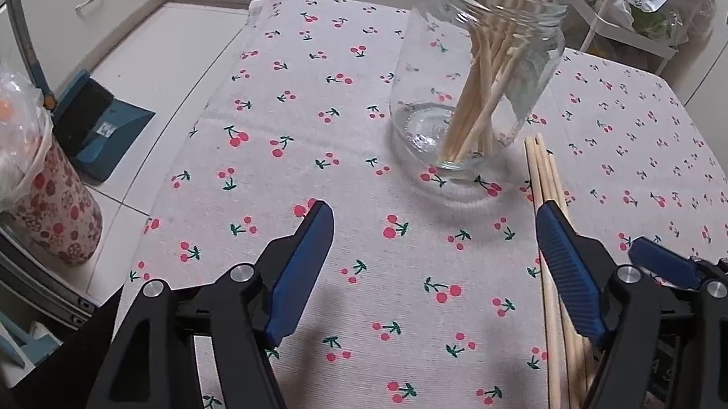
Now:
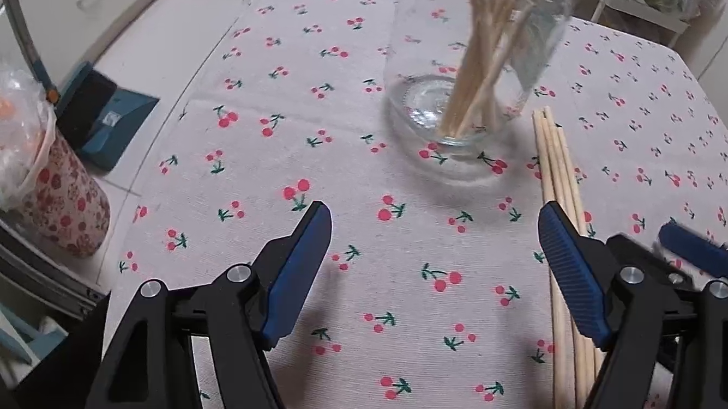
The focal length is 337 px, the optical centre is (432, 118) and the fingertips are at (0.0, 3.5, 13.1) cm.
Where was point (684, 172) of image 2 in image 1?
[669, 193]
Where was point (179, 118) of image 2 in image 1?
[189, 135]
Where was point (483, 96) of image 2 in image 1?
[481, 124]
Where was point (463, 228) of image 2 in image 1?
[461, 246]
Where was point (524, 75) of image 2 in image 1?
[518, 105]
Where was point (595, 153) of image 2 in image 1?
[583, 177]
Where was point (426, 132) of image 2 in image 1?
[427, 156]
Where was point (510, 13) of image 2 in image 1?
[507, 50]
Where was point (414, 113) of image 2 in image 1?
[415, 138]
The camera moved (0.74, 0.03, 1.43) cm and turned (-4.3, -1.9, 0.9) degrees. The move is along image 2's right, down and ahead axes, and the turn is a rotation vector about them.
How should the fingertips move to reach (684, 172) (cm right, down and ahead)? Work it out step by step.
In image 1: (669, 193)
Lens distortion: too large to triangulate
Depth ≈ 22.5 cm
Right of the camera ≈ 21.4 cm
Down from the camera ≈ 4.6 cm
From the fingertips = (right, down, depth) - fingertips = (21.4, 4.6, 22.5) - (0.0, 3.5, 13.1) = (21.4, 1.1, 9.4) cm
Would closing now pinch that exact spot? no
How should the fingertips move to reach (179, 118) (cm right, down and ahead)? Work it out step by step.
In image 1: (189, 135)
Lens distortion: too large to triangulate
Depth ≈ 15.9 cm
Right of the camera ≈ -15.2 cm
Down from the camera ≈ 0.0 cm
From the fingertips = (right, down, depth) - fingertips = (-15.2, 0.0, 15.9) - (0.0, 3.5, 13.1) = (-15.2, -3.5, 2.8) cm
Would closing now pinch that exact spot? no
